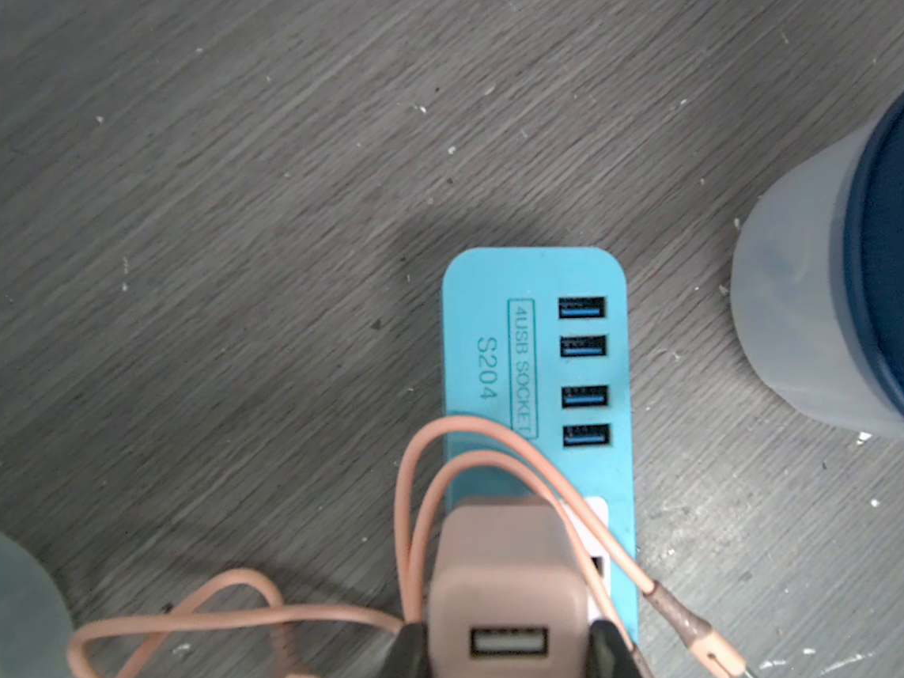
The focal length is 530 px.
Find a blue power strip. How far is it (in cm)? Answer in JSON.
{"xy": [535, 304], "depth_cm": 12.7}
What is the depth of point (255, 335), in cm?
15.0
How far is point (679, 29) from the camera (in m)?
0.17
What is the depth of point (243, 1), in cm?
15.3
